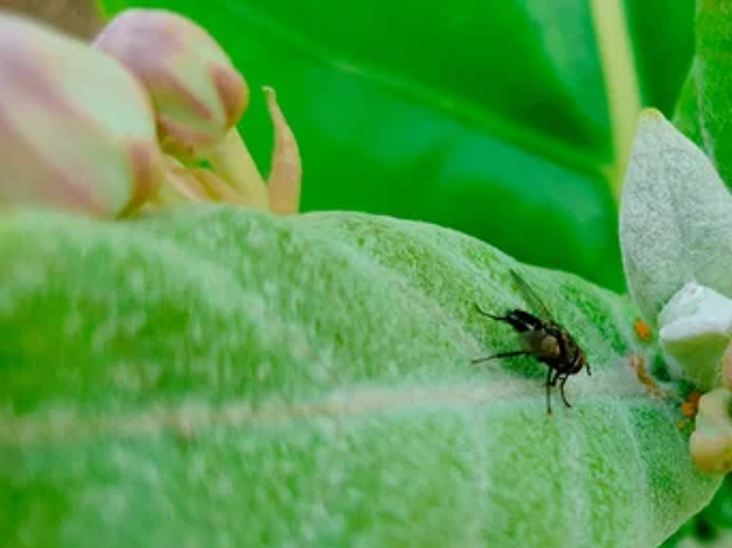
Q1. What's the overall length of the fly on leaf?
A1. approximately 1.0 centimetres

Q2. I want to know how far the pointed bud at x=180, y=77 is from the fly on leaf at x=540, y=340.
A2. approximately 3.1 centimetres

